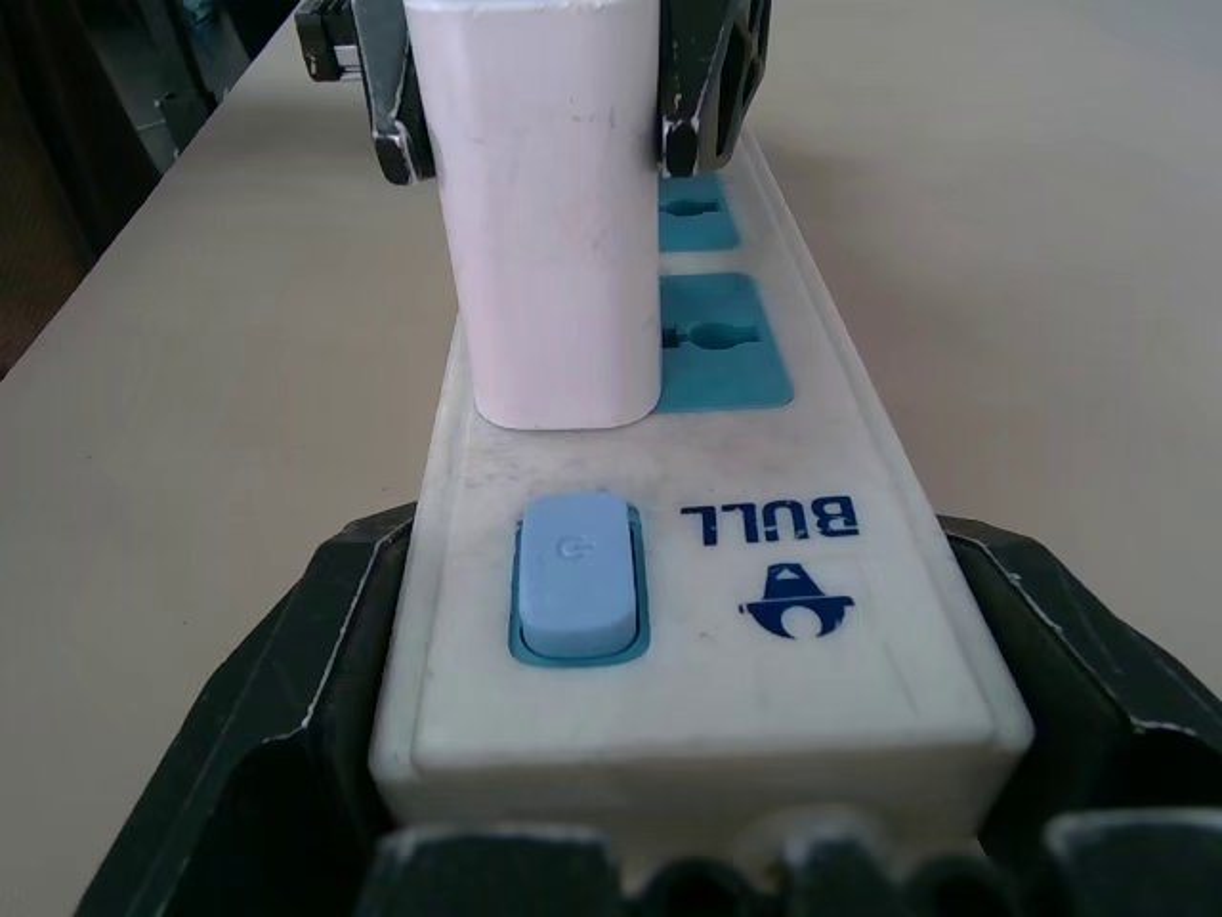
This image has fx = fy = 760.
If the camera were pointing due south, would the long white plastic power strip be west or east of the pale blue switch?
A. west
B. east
A

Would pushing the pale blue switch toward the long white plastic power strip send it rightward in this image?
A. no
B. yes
B

